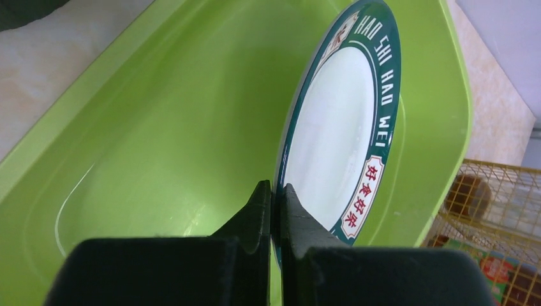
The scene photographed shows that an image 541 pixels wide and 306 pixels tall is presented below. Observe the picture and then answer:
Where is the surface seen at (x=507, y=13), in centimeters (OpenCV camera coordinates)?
(31.1, -18.7, 36.5)

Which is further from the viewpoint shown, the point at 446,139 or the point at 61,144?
the point at 446,139

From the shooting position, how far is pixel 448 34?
23.9 centimetres

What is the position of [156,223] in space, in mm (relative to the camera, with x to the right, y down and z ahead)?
(-90, 53, 208)

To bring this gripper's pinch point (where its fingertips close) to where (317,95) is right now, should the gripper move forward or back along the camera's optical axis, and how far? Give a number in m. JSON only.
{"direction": "forward", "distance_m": 0.024}

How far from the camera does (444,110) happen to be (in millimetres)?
288

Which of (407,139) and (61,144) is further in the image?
(407,139)

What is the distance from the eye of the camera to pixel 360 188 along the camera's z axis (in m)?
0.263

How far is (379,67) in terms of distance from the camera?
0.224m

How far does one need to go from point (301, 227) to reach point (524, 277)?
1.099 feet

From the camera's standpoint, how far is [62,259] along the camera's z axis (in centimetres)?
17.5

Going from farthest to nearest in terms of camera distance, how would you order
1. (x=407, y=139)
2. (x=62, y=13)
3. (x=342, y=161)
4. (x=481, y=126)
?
(x=481, y=126)
(x=407, y=139)
(x=342, y=161)
(x=62, y=13)

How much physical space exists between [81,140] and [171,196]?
74mm

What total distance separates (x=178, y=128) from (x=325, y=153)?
11.1 centimetres

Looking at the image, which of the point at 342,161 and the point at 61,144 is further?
the point at 342,161

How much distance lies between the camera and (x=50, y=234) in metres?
0.167

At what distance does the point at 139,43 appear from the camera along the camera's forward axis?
4.52 inches

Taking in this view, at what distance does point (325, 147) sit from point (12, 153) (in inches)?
6.61

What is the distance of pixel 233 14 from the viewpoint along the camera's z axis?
0.210 meters

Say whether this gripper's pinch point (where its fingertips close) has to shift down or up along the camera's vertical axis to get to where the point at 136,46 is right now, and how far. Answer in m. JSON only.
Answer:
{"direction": "up", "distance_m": 0.064}

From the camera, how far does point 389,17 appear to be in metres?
0.189

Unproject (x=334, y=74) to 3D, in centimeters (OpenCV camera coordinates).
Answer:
(4.0, -5.2, 18.4)

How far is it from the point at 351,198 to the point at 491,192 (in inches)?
8.79

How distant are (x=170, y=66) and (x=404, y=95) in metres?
0.248

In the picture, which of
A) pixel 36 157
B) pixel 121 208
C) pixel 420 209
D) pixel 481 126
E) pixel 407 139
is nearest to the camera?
pixel 36 157

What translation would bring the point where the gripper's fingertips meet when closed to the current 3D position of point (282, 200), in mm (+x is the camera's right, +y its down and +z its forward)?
(3, 0, -35)

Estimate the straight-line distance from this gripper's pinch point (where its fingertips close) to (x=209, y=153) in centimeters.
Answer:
9.1
